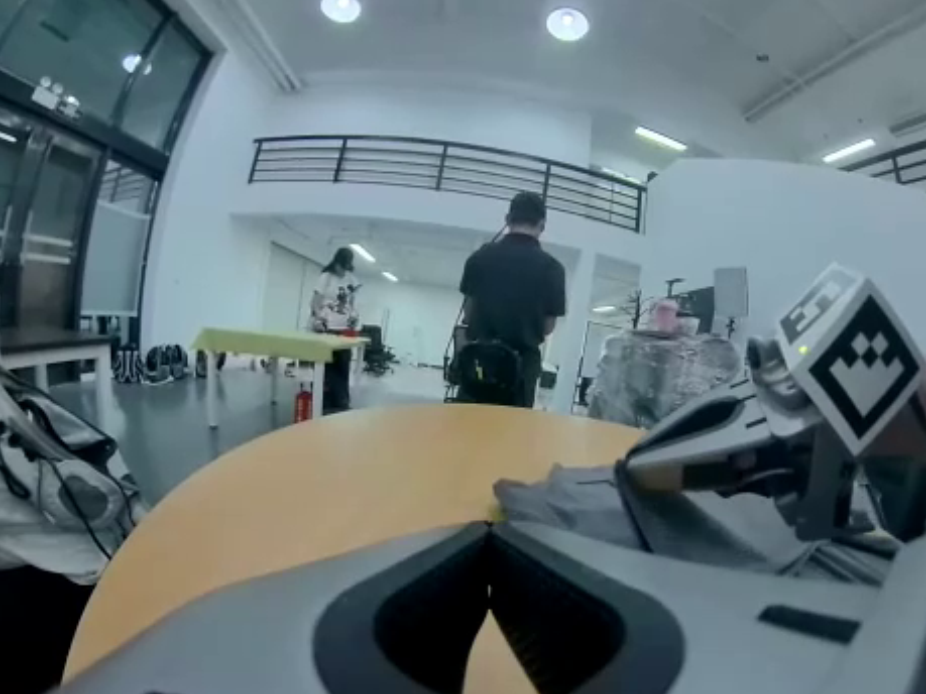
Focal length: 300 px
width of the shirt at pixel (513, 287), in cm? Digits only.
44.0

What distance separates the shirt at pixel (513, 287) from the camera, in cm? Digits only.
128.4

